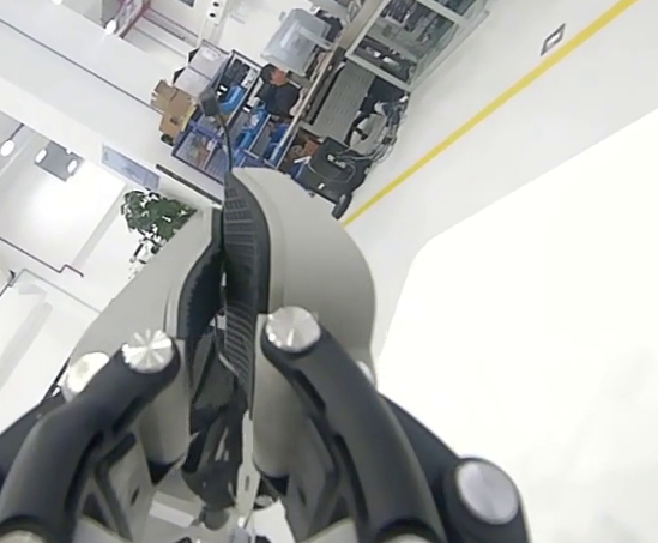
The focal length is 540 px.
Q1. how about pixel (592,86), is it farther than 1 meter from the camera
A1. yes

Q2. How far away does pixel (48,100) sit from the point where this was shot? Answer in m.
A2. around 3.706 meters

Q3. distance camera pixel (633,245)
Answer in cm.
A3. around 49.1 centimeters

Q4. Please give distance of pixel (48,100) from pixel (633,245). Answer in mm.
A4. around 4242 millimeters

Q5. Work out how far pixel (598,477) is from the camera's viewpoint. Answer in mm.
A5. around 419 millimeters

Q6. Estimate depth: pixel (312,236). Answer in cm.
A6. around 11.0 centimeters

